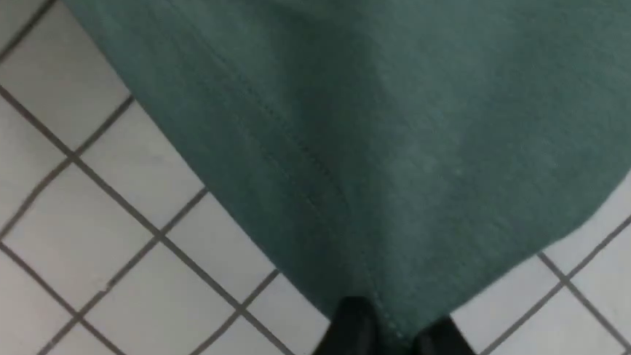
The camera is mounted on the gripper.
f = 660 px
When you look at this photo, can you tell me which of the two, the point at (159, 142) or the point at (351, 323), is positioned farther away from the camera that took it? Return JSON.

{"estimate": "point at (159, 142)"}

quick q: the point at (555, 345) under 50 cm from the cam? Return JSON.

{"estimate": true}

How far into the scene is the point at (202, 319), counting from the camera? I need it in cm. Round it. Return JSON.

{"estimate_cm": 25}

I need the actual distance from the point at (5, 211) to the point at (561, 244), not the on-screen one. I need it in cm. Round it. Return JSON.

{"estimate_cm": 20}

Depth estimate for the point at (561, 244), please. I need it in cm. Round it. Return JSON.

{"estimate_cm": 24}

